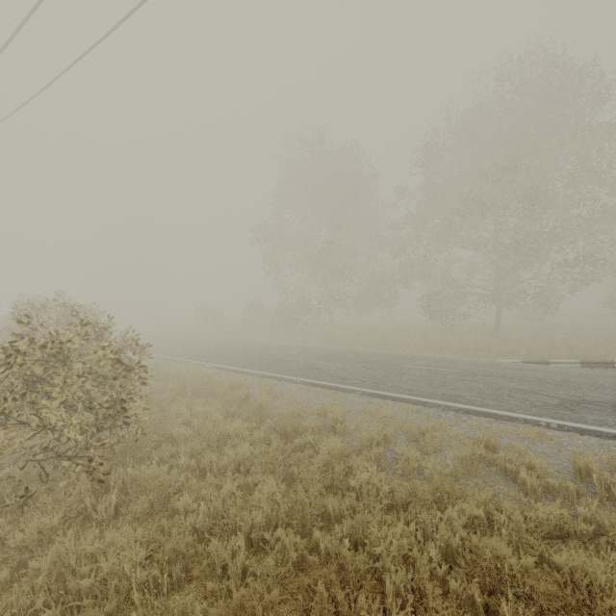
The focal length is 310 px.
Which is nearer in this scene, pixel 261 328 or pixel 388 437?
pixel 388 437

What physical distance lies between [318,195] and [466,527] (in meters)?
26.1

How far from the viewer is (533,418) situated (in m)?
7.44

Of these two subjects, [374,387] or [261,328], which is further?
[261,328]

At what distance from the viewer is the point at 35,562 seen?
319 cm

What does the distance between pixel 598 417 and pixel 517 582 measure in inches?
243

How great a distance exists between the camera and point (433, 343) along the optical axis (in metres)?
18.4

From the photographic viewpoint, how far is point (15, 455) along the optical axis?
6316 millimetres

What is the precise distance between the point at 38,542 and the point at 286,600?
11.1 feet

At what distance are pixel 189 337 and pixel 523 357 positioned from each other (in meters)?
22.9

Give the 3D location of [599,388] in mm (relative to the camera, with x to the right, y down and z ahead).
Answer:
(8766, 2420, 9273)

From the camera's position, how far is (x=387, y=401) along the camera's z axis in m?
9.19

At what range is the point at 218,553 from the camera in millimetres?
3551

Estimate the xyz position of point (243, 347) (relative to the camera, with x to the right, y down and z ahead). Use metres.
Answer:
(-3.95, 2.43, 18.70)

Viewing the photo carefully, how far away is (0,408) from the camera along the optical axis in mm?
4461

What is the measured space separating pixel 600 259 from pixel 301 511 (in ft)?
82.0

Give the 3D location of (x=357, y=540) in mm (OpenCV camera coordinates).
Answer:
(631, 2961, 3924)

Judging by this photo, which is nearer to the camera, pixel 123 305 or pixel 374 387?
pixel 374 387

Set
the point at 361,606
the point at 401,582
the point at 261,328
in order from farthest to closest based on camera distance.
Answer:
the point at 261,328 → the point at 401,582 → the point at 361,606

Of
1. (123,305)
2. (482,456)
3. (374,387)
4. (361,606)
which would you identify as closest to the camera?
(361,606)

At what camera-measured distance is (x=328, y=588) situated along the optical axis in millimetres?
3236

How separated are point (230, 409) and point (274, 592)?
5.82 meters
